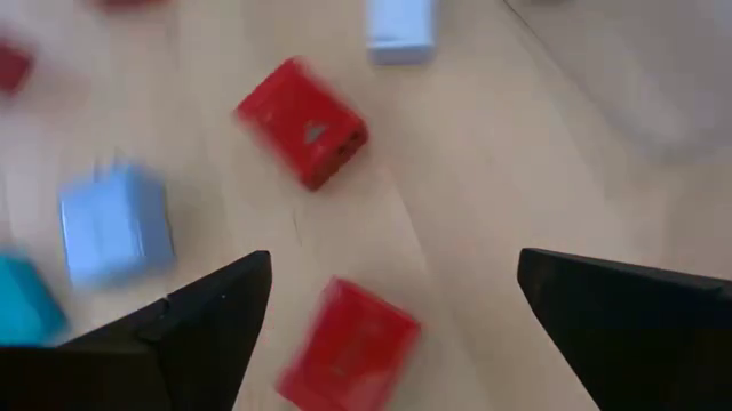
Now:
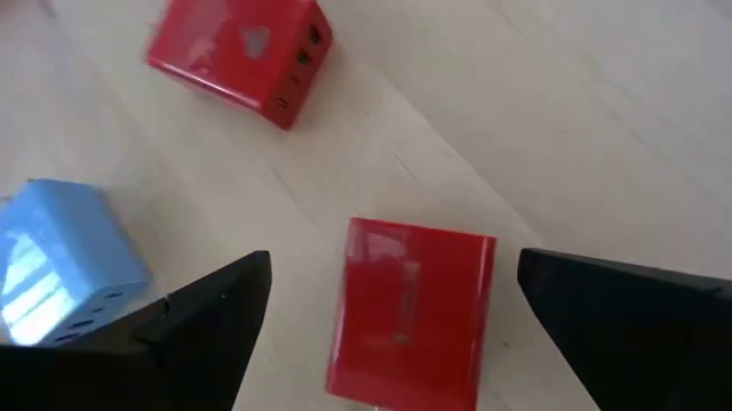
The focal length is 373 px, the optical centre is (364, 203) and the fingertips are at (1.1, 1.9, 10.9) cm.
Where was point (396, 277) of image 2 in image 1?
[351, 329]
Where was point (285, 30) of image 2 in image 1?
[336, 132]
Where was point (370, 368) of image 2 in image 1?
[310, 384]
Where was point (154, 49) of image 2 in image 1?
[242, 107]
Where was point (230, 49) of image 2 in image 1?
[295, 130]
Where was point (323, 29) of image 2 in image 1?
[362, 135]
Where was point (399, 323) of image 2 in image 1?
[341, 361]
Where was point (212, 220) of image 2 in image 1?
[235, 233]
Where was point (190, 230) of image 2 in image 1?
[217, 234]
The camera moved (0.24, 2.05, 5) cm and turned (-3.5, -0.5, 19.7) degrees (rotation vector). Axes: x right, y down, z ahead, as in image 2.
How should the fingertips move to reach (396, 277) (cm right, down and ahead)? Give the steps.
In image 1: (351, 329)
Lens distortion: small
Corrected for the turn = (351, 329) rotated by (3.5, 0.5, -19.7) degrees = (393, 301)
Shift in y = 301 - 277 = 24 px
Pixels from centre = 301 - 203 = 98 px
Depth = (focal length * move down - pixels from centre * move ahead) / shift = (373 * 2.05 - 98 * 5) / 24 = (764.65 - 490) / 24 = 274.65 / 24 = 11.4 cm
Right of the camera = (x - centre x) * depth / focal length = (396 - 364) * 11.4 / 373 = 1.0 cm
Down from the camera = (y - centre y) * depth / focal length = (277 - 203) * 11.4 / 373 = 2.3 cm
Offset = (right, down, depth) - fingertips = (1.0, 2.3, 11.4) - (1.1, 1.9, 10.9) = (-0.1, 0.4, 0.5) cm
Between the fingers? yes
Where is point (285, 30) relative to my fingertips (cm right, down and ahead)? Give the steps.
In image 1: (336, 132)
Lens distortion: small
Corrected for the turn = (336, 132) rotated by (3.5, 0.5, -19.7) degrees = (312, 122)
Shift in y = 122 - 30 = 92 px
Pixels from centre = 122 - 203 = -81 px
Depth = (focal length * move down - pixels from centre * move ahead) / shift = (373 * 2.05 - (-81) * 5) / 92 = (764.65 - (-405)) / 92 = 1169.65 / 92 = 12.7 cm
Right of the camera = (x - centre x) * depth / focal length = (285 - 364) * 12.7 / 373 = -2.7 cm
Down from the camera = (y - centre y) * depth / focal length = (30 - 203) * 12.7 / 373 = -5.9 cm
Offset = (right, down, depth) - fingertips = (-2.7, -5.9, 12.7) - (1.1, 1.9, 10.9) = (-3.8, -7.8, 1.8) cm
Between the fingers? no
